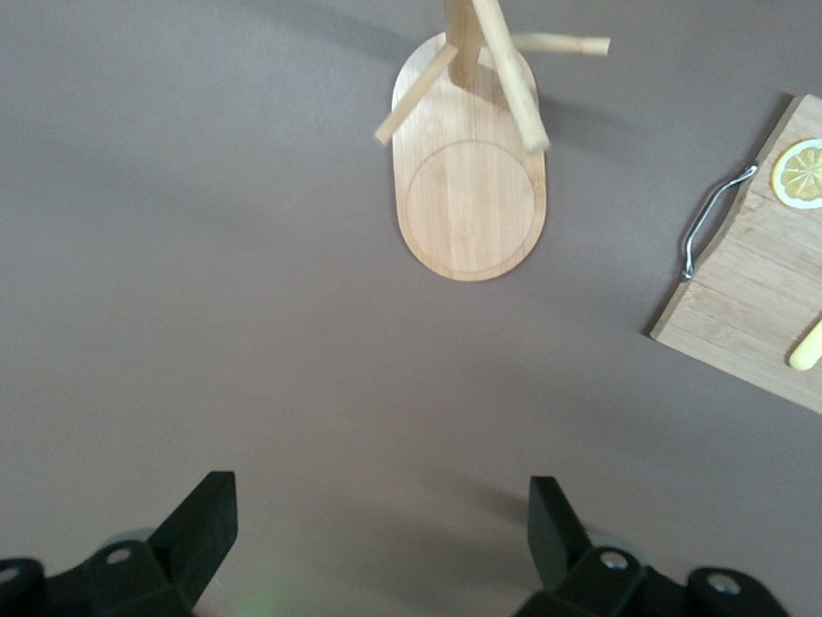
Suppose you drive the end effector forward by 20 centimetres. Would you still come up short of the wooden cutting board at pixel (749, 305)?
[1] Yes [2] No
[1]
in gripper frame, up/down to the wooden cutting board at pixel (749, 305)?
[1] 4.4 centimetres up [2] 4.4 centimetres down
[1]
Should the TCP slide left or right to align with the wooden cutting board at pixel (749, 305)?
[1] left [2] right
[2]
